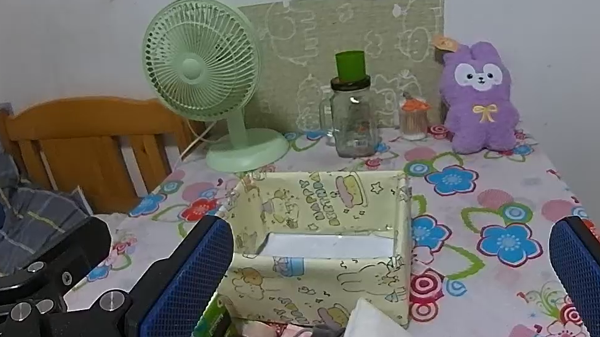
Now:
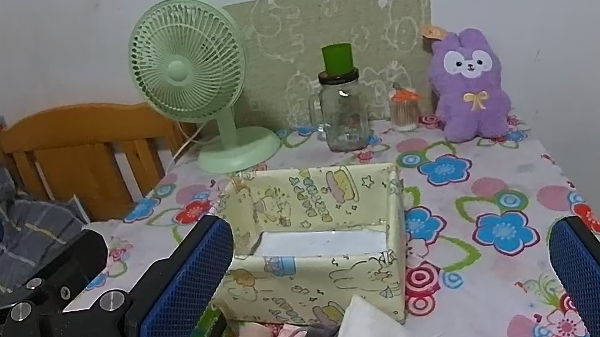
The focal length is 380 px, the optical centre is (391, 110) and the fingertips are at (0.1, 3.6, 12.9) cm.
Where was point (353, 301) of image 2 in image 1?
[359, 304]
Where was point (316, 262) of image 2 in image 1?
[325, 264]
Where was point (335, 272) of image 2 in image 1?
[344, 275]
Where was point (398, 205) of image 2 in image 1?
[406, 212]
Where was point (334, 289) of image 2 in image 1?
[341, 291]
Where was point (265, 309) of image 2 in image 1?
[270, 308]
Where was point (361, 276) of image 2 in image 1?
[369, 280]
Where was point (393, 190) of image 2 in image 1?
[402, 197]
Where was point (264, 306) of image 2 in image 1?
[269, 305]
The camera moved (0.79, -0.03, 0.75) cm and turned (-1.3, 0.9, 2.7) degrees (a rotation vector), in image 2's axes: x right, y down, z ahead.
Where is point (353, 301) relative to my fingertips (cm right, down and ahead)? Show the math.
Match in image 1: (359, 304)
Lens distortion: too large to triangulate
Depth ≈ 28.9 cm
Right of the camera ≈ -3.2 cm
Down from the camera ≈ 16.1 cm
From the fingertips = (right, down, depth) − fingertips = (-3.2, 16.1, 28.9) − (0.1, 3.6, 12.9) = (-3.3, 12.5, 16.0) cm
Is that point where the fingertips would close? no
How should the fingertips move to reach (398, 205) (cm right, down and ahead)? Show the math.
Match in image 1: (406, 212)
Lens distortion: small
With the camera's turn undone = (406, 212) rotated by (1.3, -0.9, -2.7) degrees = (405, 202)
Disparity in x = 405 − 398 = 7 px, too small to triangulate
Depth ≈ 36.0 cm
Right of the camera ≈ 0.6 cm
Down from the camera ≈ 9.3 cm
From the fingertips = (right, down, depth) − fingertips = (0.6, 9.3, 36.0) − (0.1, 3.6, 12.9) = (0.5, 5.7, 23.1) cm
Is that point where the fingertips would close? no
